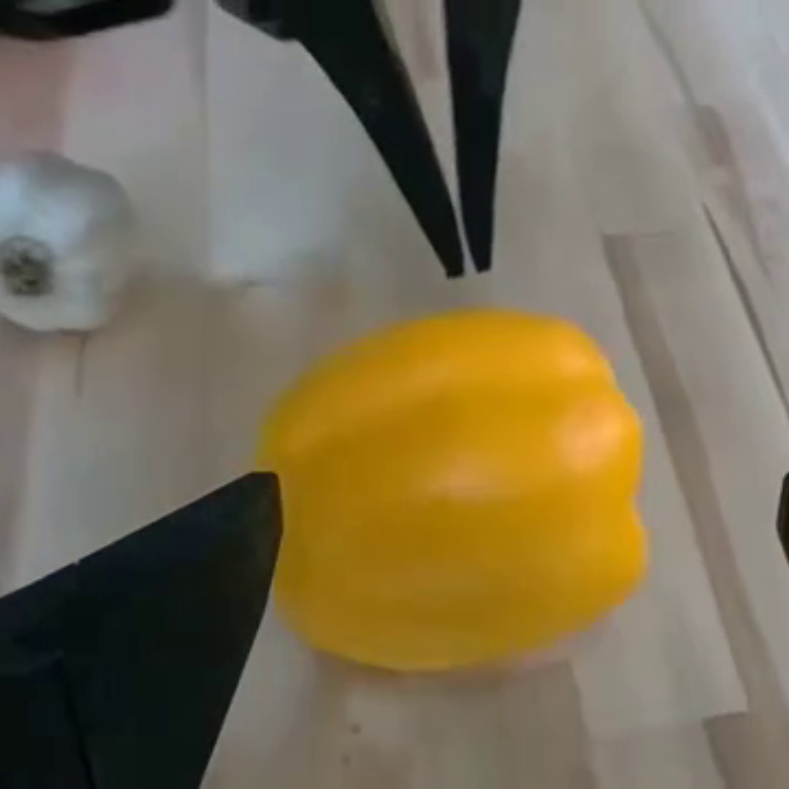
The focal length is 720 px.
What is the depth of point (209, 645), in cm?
8.5
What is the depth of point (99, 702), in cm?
6.4
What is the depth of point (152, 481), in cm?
19.0
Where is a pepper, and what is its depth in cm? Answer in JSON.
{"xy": [527, 522], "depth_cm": 13.1}
